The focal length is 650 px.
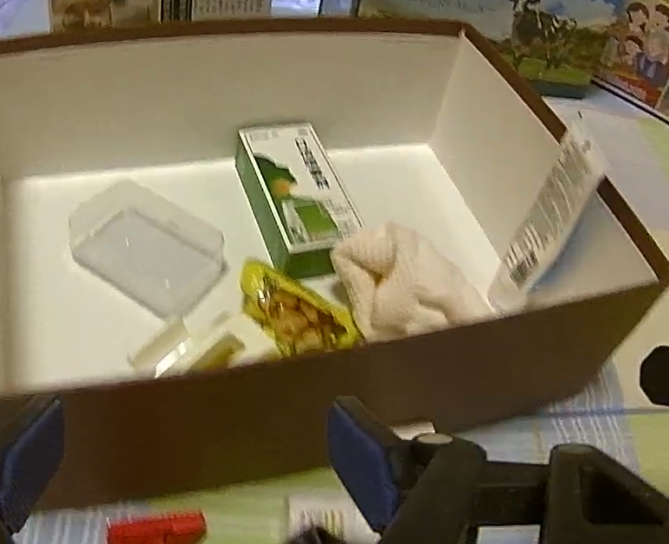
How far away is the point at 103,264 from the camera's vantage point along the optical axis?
382 millimetres

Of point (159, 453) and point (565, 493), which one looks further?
point (159, 453)

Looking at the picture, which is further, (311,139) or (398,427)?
(311,139)

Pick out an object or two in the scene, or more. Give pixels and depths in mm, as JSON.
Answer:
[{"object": "brown box", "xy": [300, 439], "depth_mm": 288}]

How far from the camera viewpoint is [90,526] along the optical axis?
11.08 inches

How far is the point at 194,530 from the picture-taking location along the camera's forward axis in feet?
0.921

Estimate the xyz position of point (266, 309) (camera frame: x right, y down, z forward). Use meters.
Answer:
(-0.038, 0.021, 0.365)

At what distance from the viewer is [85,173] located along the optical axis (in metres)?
0.429

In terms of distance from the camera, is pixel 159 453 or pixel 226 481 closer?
pixel 159 453

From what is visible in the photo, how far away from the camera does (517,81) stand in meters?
0.409

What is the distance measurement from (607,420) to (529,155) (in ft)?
0.587

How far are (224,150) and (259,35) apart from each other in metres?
0.095

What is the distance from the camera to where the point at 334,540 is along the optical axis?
0.270 meters

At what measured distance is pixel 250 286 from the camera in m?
0.372

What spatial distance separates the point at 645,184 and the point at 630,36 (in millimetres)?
176

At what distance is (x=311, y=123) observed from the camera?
18.44 inches

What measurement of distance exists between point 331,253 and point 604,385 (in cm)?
20.7

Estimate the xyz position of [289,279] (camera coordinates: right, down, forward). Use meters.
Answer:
(-0.027, 0.004, 0.387)
